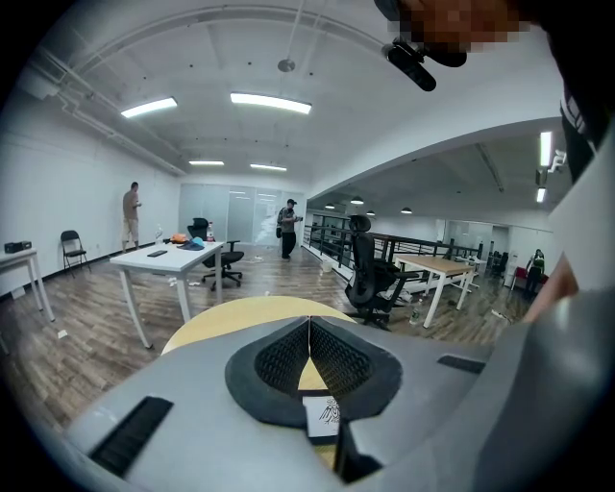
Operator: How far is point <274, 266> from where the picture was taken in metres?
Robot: 3.36
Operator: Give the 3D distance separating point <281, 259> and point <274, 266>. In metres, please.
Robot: 0.65
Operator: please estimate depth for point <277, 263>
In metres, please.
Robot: 3.62
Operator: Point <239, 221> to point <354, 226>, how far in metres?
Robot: 5.32
